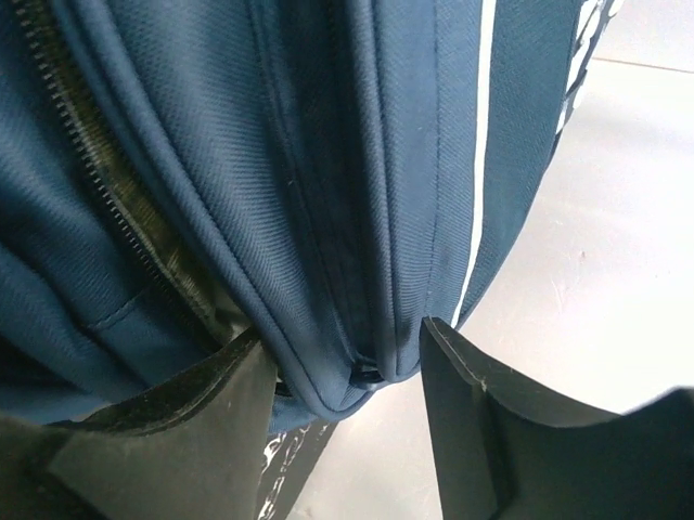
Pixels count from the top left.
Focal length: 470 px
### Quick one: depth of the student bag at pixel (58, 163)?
Maybe 8.5 cm.

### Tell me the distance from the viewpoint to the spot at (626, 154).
About 57.5 cm from the camera.

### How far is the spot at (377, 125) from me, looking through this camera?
Roughly 9.4 cm.

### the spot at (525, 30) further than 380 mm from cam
no

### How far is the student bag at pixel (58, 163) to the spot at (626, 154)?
roughly 64.1 cm

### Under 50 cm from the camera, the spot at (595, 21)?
yes

